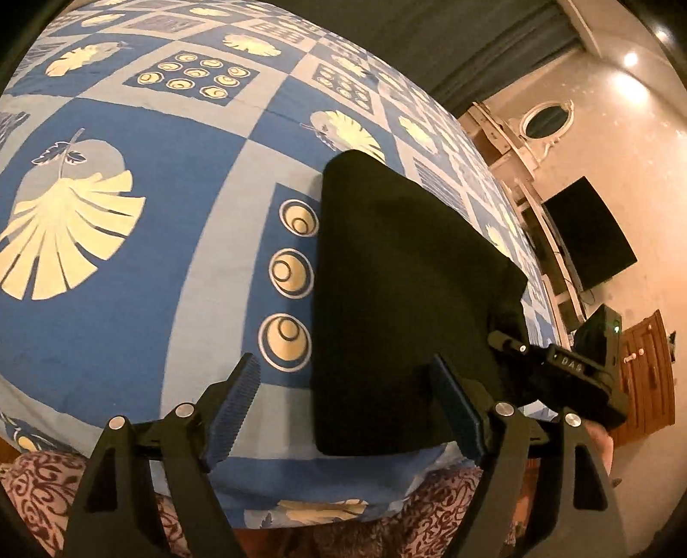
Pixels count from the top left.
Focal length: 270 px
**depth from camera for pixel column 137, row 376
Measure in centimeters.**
8.7

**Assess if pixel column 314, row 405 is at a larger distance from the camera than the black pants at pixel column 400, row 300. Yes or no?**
no

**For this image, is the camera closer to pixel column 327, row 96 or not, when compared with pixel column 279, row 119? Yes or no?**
no

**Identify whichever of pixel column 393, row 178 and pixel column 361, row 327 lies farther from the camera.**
pixel column 393, row 178

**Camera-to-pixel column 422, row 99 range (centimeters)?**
103.1

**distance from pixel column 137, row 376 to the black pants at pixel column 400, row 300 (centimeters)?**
15.0

